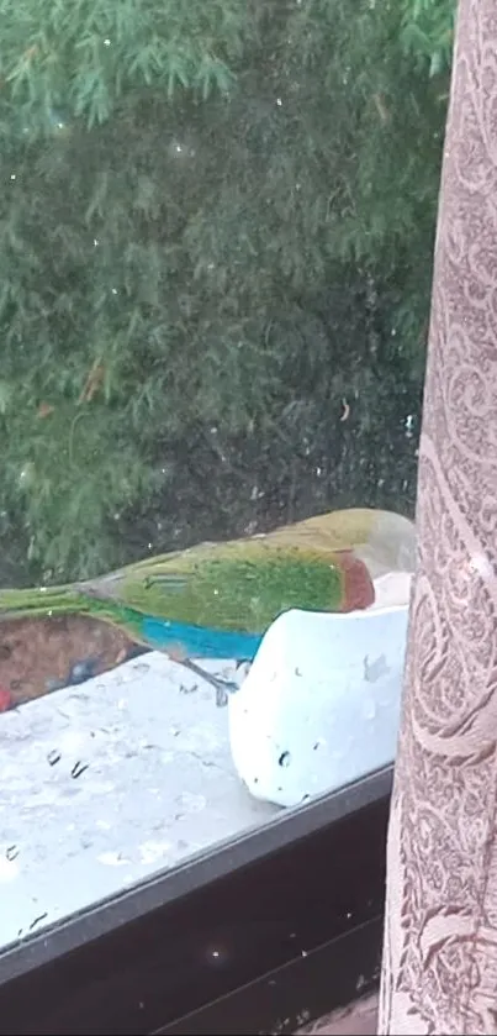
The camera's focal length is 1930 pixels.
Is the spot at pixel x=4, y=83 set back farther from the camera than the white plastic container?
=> no
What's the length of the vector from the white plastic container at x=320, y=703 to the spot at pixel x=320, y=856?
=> about 7.5 centimeters
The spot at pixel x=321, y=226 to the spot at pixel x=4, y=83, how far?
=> about 16.3 centimeters
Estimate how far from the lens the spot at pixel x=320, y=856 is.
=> about 92.2 centimeters
